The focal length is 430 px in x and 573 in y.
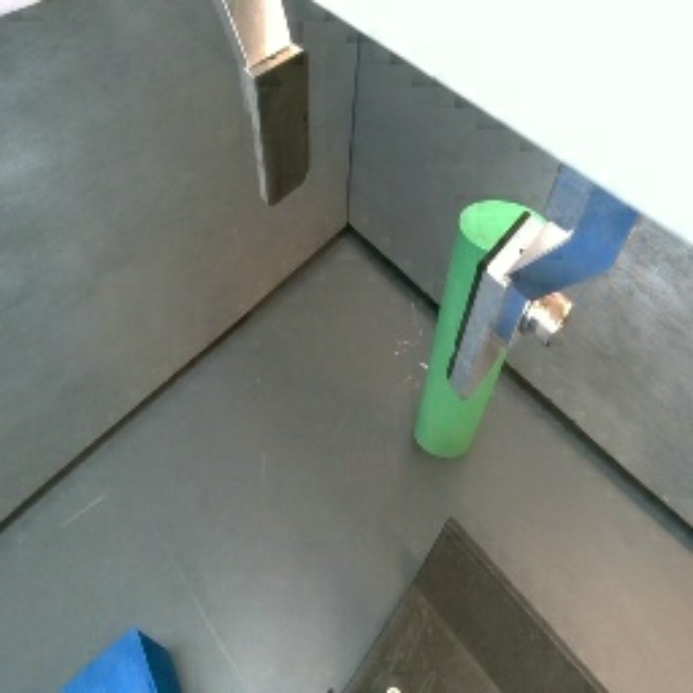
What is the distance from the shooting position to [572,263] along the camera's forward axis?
3.69 inches

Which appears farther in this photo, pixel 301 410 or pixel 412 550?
pixel 301 410

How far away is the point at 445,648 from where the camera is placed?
246mm

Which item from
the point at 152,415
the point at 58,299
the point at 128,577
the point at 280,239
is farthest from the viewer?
the point at 280,239

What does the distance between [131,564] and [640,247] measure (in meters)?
0.38

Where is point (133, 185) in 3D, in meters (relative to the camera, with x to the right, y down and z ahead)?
(-0.151, -0.091, 0.312)

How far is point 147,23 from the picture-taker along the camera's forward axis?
1.031 feet

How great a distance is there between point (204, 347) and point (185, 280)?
0.141ft

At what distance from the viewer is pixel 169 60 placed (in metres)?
0.32

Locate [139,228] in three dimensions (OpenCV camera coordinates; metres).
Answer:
(-0.148, -0.068, 0.315)

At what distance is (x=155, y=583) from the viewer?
0.879ft

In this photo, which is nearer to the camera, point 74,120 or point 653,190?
point 653,190

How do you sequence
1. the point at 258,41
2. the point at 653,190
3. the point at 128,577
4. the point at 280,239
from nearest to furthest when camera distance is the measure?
the point at 653,190, the point at 258,41, the point at 128,577, the point at 280,239

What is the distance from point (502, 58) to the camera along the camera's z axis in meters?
0.07

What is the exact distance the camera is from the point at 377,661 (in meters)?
0.24

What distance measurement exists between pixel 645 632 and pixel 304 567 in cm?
21.1

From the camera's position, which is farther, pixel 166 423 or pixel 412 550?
pixel 166 423

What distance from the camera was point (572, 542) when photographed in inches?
11.05

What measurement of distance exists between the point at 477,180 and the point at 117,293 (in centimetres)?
28.9

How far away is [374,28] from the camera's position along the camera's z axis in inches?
3.38

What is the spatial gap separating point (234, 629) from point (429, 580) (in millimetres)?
121

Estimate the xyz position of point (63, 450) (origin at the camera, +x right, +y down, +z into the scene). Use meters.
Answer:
(-0.192, 0.053, 0.294)

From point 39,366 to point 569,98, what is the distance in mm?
326
